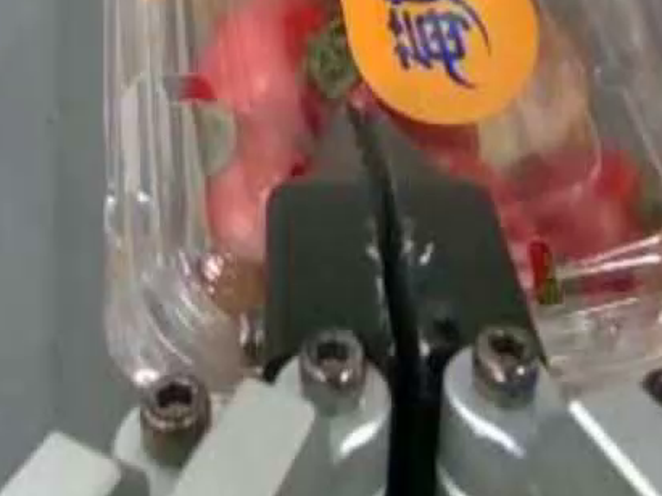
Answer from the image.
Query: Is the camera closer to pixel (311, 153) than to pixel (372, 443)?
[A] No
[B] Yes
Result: [A] No
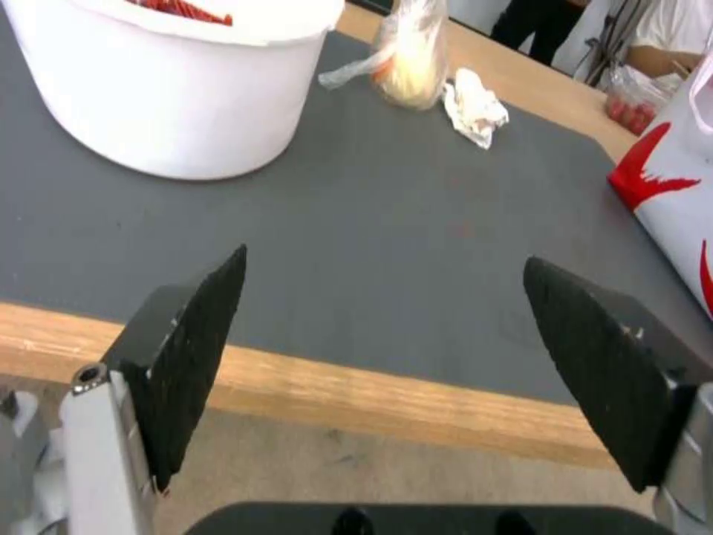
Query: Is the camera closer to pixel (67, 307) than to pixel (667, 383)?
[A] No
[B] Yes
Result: [A] No
